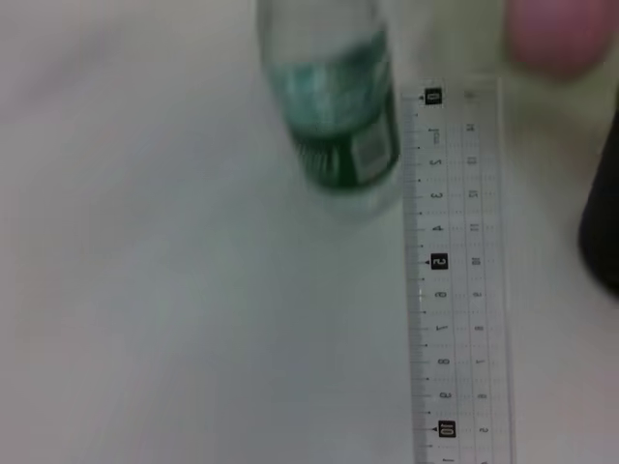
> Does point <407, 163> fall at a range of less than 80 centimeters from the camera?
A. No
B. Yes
B
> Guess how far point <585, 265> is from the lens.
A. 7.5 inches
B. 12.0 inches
B
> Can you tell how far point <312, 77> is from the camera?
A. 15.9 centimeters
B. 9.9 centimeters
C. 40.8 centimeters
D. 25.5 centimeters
D
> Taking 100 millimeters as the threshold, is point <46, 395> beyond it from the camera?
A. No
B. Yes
B
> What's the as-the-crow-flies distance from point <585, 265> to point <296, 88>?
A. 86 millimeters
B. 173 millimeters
B
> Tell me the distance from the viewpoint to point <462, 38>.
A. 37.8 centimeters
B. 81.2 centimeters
A
